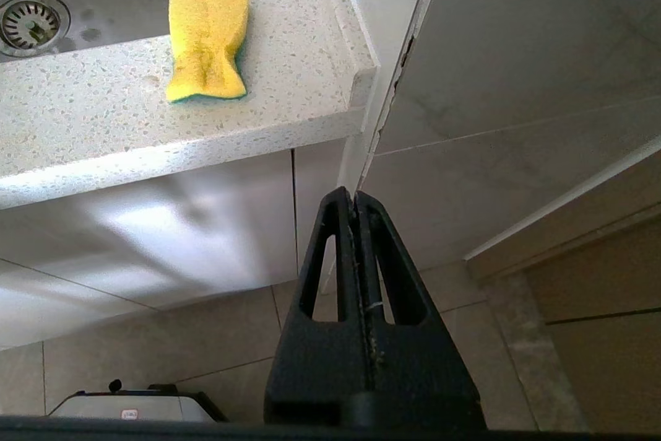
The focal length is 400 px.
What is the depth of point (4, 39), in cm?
61.8
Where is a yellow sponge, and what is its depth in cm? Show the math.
Position in the image: (208, 17)
Edges: (172, 47), (238, 49)
Size in the image = √((238 - 172)² + (49 - 47)²) = 66 px
Physical size ≈ 5.0 cm
Distance = focal length × physical size / size in the image = 400 × 5.0 / 66 = 30.3 cm
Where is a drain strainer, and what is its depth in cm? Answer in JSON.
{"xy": [30, 20], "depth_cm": 63.3}
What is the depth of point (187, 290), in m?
0.944
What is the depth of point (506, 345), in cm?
117.3
